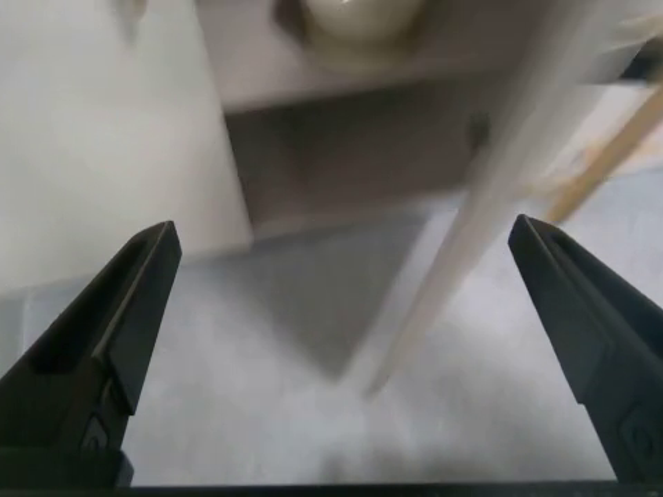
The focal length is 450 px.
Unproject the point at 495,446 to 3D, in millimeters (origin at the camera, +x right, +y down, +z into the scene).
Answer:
(267, 325, 742)

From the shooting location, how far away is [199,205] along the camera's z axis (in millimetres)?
641

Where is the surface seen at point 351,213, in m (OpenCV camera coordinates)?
(0.032, -0.059, 0.756)

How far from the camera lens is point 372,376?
2.566 ft

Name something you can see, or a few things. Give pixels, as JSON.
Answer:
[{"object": "pale round dish", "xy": [354, 14]}]

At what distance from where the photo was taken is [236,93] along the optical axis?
483mm

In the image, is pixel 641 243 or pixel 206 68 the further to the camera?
pixel 641 243

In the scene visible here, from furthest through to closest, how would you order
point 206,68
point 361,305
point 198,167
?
point 361,305, point 198,167, point 206,68

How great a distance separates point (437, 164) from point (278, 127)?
0.291m

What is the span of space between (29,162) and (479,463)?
0.768 meters

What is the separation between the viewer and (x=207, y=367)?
0.769m

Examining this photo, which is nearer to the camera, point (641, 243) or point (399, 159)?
point (399, 159)

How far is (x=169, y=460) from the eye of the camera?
0.700 metres

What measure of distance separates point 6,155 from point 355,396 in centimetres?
60.5

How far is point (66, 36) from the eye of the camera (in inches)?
14.96

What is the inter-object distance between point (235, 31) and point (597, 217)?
2.706ft

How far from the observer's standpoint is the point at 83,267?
0.696 metres

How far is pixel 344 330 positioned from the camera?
81.5 centimetres
